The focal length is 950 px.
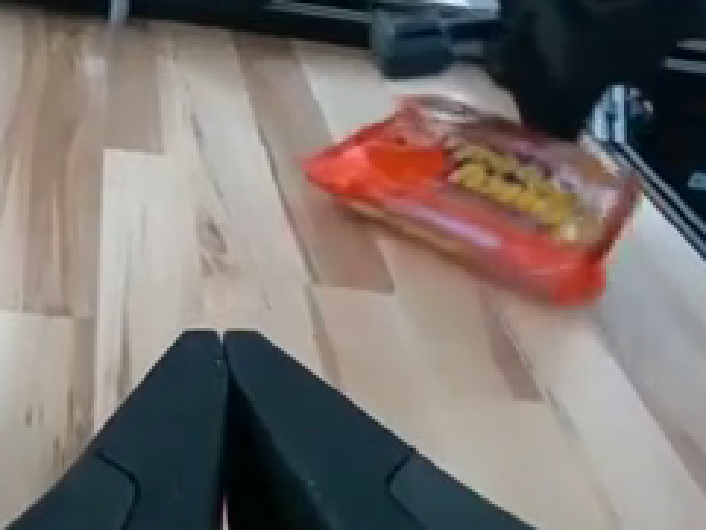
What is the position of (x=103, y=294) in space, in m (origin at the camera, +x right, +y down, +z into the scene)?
(-0.100, 0.012, 0.375)

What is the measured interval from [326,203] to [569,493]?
19.1 centimetres

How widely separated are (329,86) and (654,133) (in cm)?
28.4

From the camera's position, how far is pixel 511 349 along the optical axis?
422mm

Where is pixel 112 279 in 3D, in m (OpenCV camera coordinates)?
(-0.099, 0.006, 0.384)

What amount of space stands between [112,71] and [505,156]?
23.5 centimetres

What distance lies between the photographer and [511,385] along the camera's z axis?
1.317ft

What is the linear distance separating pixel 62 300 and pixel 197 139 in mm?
172

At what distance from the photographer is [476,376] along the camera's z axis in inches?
15.68

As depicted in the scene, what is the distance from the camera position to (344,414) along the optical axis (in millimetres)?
85

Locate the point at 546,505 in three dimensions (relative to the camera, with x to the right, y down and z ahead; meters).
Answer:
(0.063, 0.081, 0.347)

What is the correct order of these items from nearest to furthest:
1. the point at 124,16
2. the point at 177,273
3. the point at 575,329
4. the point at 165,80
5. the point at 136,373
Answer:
1. the point at 136,373
2. the point at 177,273
3. the point at 575,329
4. the point at 165,80
5. the point at 124,16

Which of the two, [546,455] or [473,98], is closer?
[546,455]

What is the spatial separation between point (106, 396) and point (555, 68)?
267 millimetres

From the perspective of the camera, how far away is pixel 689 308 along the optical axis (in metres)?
0.492

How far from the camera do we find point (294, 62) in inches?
25.24

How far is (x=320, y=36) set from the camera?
2.257 feet

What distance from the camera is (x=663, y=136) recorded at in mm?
782

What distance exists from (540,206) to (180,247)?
17.6 centimetres

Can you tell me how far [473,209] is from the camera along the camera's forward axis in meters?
0.472

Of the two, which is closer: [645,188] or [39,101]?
[39,101]

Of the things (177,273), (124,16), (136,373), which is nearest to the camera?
(136,373)

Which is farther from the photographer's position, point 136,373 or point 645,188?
point 645,188
